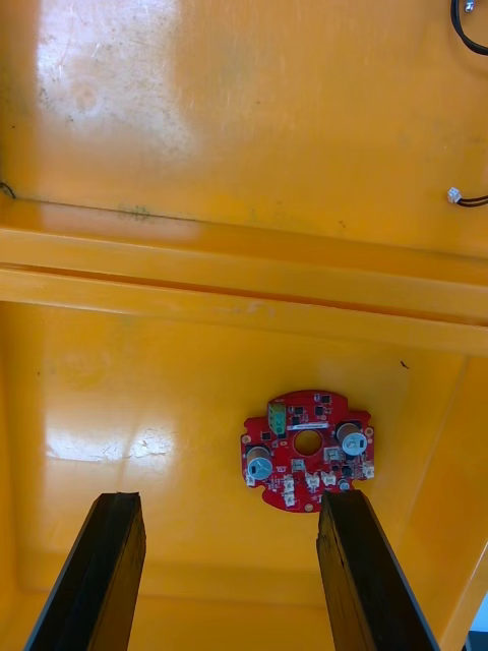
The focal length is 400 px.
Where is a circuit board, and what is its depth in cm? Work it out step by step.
Location: (299, 449)
Edges: (241, 451), (373, 451)
Apparent span = 373 - 241 = 132 px
True span: about 9.1 cm
Distance from the camera = focal length * true span / apparent span = 400 * 9.1 / 132 = 27.6 cm
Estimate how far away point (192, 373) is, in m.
0.26
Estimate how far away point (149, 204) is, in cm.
22.5
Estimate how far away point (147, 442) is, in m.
0.28
